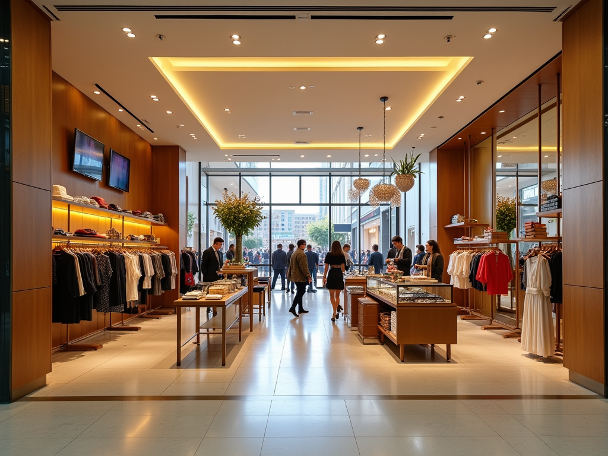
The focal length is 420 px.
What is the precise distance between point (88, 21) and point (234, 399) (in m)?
4.23

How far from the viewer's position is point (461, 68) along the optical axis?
19.3 ft

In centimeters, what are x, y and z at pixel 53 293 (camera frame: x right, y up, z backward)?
(-321, -84, -543)

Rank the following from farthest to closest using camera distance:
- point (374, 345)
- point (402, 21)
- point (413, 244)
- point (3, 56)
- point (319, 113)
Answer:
point (413, 244)
point (319, 113)
point (374, 345)
point (402, 21)
point (3, 56)

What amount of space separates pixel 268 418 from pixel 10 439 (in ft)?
6.22

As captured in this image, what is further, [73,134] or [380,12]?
[73,134]

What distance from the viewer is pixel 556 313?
5.88 meters

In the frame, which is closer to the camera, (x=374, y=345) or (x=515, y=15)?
(x=515, y=15)

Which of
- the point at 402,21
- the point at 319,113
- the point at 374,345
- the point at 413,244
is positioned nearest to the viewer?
the point at 402,21

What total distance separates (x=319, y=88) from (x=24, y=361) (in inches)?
213

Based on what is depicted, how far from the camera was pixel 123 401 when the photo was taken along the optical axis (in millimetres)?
3898

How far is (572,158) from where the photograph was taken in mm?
4488

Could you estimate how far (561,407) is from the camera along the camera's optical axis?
3750 millimetres

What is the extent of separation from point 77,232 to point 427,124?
21.4ft

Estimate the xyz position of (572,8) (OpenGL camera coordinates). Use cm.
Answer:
(275, 225, -434)

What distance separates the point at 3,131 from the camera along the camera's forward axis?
388cm

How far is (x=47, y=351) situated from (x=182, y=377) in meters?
1.41

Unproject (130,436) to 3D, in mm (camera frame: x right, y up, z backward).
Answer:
(-1288, -1549, -3160)

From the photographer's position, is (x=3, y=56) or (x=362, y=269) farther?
(x=362, y=269)

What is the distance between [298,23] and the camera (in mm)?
4625

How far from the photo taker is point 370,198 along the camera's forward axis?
29.9 ft

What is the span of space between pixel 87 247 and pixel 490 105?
7082 mm

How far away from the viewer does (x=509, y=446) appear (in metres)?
2.99
